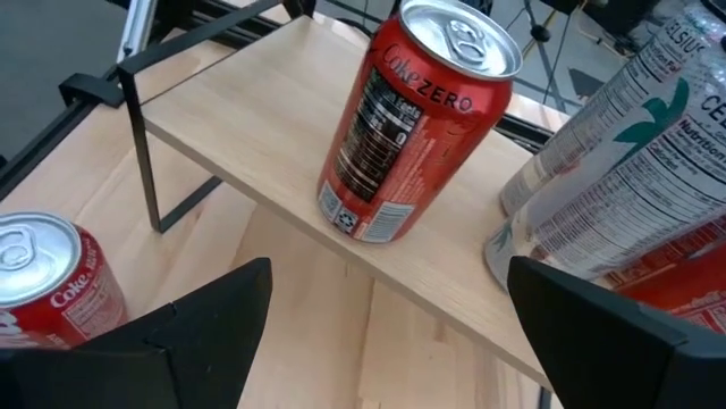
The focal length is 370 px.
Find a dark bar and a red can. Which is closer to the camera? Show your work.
Dark bar: pixel (142, 148), depth ≈ 24.6 cm
Red can: pixel (414, 125), depth ≈ 14.6 cm
Comparison: 14.6 < 24.6
Closer to the camera: red can
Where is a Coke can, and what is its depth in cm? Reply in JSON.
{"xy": [47, 285], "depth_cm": 18.1}
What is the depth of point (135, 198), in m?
0.347
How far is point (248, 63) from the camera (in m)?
0.284
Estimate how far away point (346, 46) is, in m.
0.341
